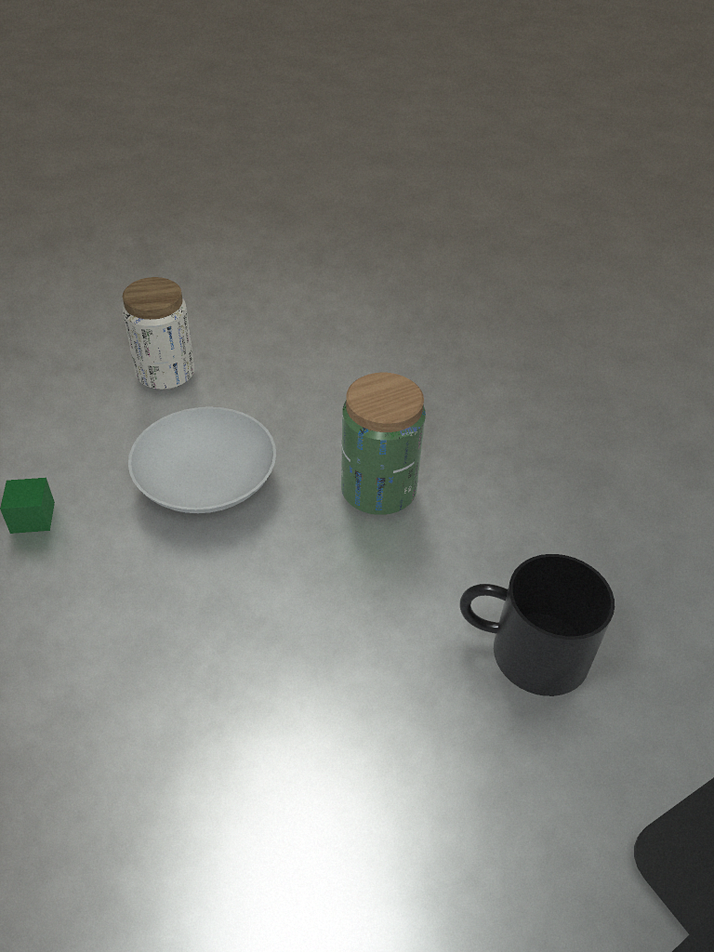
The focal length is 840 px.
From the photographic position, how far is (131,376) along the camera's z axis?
3.265ft

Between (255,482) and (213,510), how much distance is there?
0.210 feet

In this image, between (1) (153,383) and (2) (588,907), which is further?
(1) (153,383)

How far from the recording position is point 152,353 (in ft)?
3.07

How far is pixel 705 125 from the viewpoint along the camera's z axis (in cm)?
154.1

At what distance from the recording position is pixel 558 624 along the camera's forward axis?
764 mm

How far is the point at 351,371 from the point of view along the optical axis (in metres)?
1.01

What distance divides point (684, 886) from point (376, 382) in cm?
48.2

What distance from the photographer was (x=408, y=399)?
78.3 centimetres

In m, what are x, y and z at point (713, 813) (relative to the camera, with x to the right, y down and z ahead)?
(0.272, 0.257, 0.640)

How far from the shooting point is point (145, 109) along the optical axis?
1.52 metres

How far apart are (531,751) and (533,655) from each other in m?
0.08

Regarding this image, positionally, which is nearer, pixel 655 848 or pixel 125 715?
pixel 655 848

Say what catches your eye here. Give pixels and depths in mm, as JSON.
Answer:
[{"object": "mug", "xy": [553, 608], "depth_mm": 762}, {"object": "bowl", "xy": [202, 459], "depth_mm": 897}]

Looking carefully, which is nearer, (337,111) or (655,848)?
(655,848)

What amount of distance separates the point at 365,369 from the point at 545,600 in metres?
0.39

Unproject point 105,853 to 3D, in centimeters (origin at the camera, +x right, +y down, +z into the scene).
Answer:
(-18.5, 27.7, 61.6)

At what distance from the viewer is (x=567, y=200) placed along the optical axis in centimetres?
132.9
